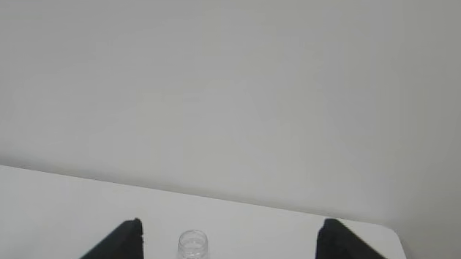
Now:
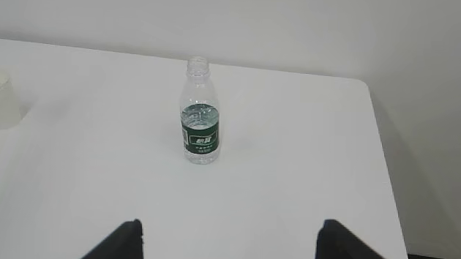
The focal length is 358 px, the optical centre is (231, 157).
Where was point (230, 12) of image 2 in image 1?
[236, 146]
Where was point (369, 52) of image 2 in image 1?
[400, 196]
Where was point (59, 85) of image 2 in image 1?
[19, 229]
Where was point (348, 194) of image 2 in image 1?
out of view
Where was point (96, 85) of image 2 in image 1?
[66, 229]
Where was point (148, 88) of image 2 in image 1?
hidden
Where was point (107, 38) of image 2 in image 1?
[92, 166]
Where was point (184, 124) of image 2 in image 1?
out of view
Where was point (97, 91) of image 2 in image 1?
[65, 238]
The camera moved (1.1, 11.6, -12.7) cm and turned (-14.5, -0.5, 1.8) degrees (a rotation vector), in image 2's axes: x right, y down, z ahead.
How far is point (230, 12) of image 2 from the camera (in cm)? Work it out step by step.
Same point in image 1: (236, 146)
Lens distortion: small
Without the rotation = (236, 146) rotated by (14.5, 0.5, -1.8) degrees = (238, 52)
Shift in y = 52 − 12 = 40 px
Pixels from centre = 52 − 157 = -105 px
Depth = (focal length × move down − pixels from centre × move ahead) / shift = (358 × 11.6 − (-105) × (-12.7)) / 40 = (4152.8 − 1333.5) / 40 = 2819.3 / 40 = 70.5 cm
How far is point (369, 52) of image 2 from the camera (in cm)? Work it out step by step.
Same point in image 1: (400, 196)
Lens distortion: small
Without the rotation = (400, 196) rotated by (14.5, 0.5, -1.8) degrees = (405, 99)
Shift in y = 99 − 52 = 47 px
Pixels from centre = 99 − 157 = -58 px
Depth = (focal length × move down − pixels from centre × move ahead) / shift = (358 × 11.6 − (-58) × (-12.7)) / 47 = (4152.8 − 736.6) / 47 = 3416.2 / 47 = 72.7 cm
